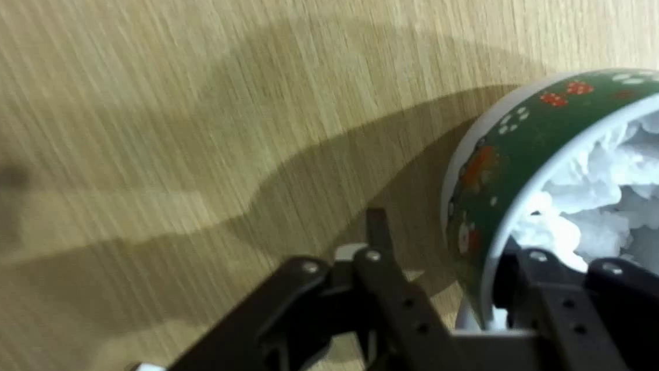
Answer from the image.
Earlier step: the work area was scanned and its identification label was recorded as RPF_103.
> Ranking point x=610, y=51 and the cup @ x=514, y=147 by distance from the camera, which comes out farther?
Point x=610, y=51
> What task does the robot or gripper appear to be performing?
The gripper appears to be grasping the rim of a container in order to move or handle it.
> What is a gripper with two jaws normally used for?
Grasping and holding objects
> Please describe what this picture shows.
A black gripper is positioned at the rim of a green, floral-patterned container filled with white, crumpled material, which rests on a light wood-grain surface marked by soft shadows.
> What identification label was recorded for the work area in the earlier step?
The identification label recorded for the work area was RPF_103.
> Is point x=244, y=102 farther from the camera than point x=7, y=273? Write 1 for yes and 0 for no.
0
